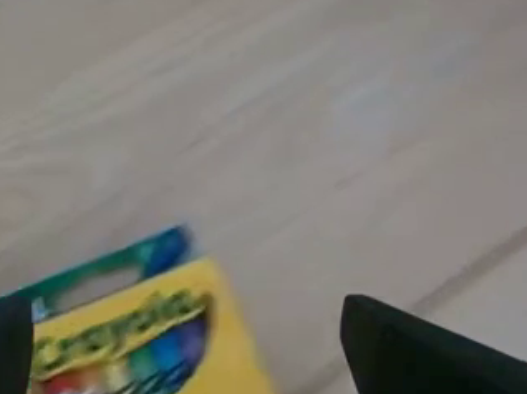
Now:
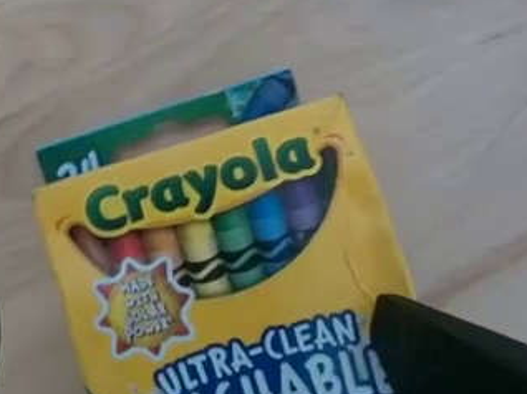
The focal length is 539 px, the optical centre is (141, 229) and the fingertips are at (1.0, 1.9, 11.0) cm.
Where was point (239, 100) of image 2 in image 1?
[146, 251]
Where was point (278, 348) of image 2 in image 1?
out of view
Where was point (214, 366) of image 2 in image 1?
out of view
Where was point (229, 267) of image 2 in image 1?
[139, 393]
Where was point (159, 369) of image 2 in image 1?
out of view
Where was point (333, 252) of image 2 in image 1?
[215, 373]
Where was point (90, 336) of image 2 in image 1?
out of view
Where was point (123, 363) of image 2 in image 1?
out of view
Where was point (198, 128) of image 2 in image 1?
[116, 274]
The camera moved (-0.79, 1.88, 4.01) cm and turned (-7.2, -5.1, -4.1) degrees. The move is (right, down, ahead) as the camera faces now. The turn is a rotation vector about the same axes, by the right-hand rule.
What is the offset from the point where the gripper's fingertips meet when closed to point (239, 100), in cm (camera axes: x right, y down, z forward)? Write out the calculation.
Match in image 1: (146, 251)
Lens distortion: small
With the camera's turn undone = (146, 251) rotated by (7.2, 5.1, 4.1) degrees = (195, 185)
Parallax in y = 185 - 100 = 85 px
Pixels from centre = 185 - 229 = -44 px
Depth = (focal length * move down - pixels from centre * move ahead) / parallax = (539 * 1.88 - (-44) * 4.01) / 85 = (1013.32 - (-176.44)) / 85 = 1189.76 / 85 = 14.0 cm
Right of the camera = (x - centre x) * depth / focal length = (239 - 141) * 14.0 / 539 = 2.5 cm
Down from the camera = (y - centre y) * depth / focal length = (100 - 229) * 14.0 / 539 = -3.4 cm
Offset = (right, down, depth) - fingertips = (2.5, -3.4, 14.0) - (1.0, 1.9, 11.0) = (1.5, -5.3, 3.0) cm
If I closed now, would that point be between the fingertips? no
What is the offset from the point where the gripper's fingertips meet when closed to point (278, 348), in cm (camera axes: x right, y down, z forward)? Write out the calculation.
Match in image 1: out of view, so can't triangulate
Estimated depth: about 10.8 cm
Right of the camera = (x - centre x) * depth / focal length = (278 - 141) * 10.8 / 539 = 2.7 cm
Down from the camera = (y - centre y) * depth / focal length = (348 - 229) * 10.8 / 539 = 2.4 cm
Offset = (right, down, depth) - fingertips = (2.7, 2.4, 10.8) - (1.0, 1.9, 11.0) = (1.7, 0.5, -0.2) cm
If I closed now, would that point be between the fingertips? yes
